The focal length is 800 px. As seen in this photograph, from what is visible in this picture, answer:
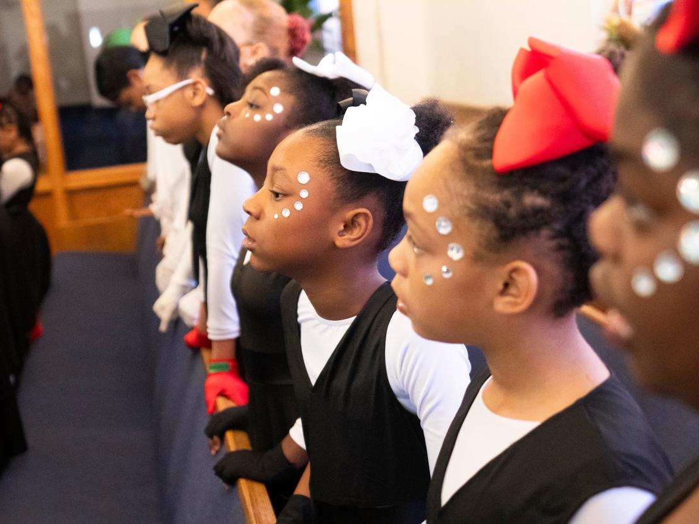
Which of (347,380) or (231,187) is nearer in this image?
(347,380)

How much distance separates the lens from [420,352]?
106 centimetres

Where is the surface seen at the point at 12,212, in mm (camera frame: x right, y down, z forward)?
(-1707, -249, 4081)

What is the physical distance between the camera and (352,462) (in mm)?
1187

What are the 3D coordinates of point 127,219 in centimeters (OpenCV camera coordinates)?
(-151, -29, 545)

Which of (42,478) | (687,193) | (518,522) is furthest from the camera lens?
(42,478)

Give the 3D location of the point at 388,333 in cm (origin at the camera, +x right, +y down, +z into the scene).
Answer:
(6, 10, 113)

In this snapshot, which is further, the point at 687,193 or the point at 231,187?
the point at 231,187

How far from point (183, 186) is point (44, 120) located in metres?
2.70

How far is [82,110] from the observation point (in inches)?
209

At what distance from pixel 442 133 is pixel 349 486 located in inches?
22.0

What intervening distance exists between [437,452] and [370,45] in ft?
14.2

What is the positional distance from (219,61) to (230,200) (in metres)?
0.40

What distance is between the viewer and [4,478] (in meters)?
2.60

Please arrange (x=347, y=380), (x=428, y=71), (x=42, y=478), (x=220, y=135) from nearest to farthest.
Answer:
1. (x=347, y=380)
2. (x=220, y=135)
3. (x=42, y=478)
4. (x=428, y=71)

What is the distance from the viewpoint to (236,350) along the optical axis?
2024 millimetres

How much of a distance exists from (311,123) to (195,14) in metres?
0.68

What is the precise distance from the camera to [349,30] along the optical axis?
5.12m

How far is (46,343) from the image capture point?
3.74 metres

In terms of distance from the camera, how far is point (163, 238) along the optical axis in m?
3.47

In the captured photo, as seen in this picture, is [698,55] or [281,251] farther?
[281,251]

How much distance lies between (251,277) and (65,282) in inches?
131

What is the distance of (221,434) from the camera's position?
171 cm
